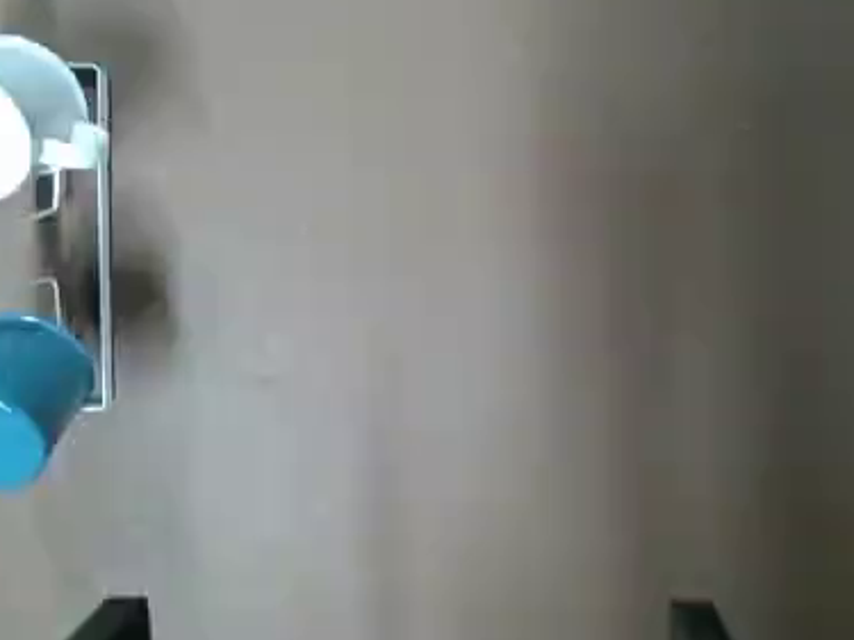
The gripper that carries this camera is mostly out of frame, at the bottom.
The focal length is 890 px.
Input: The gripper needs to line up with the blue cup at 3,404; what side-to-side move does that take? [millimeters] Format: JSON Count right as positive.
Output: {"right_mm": -227}
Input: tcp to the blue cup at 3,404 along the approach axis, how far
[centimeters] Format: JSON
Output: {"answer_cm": 28.1}
